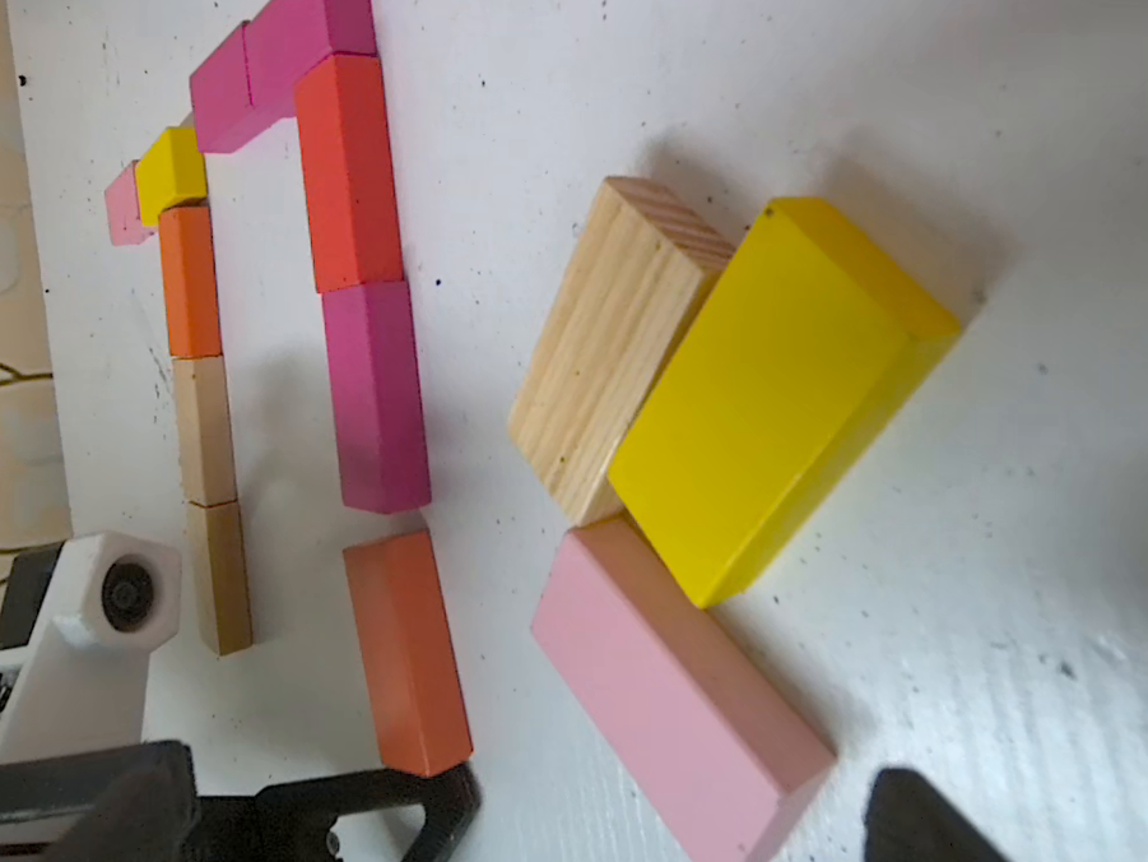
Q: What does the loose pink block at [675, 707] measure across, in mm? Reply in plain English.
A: The physical width of the loose pink block at [675, 707] comes out to 31 mm.
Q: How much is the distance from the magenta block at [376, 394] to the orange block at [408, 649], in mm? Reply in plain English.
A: Measured in 3D, the distance from the magenta block at [376, 394] to the orange block at [408, 649] is 64 mm.
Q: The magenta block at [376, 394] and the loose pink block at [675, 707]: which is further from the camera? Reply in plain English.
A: Of the magenta block at [376, 394] and the loose pink block at [675, 707], the one with the larger depth is the magenta block.
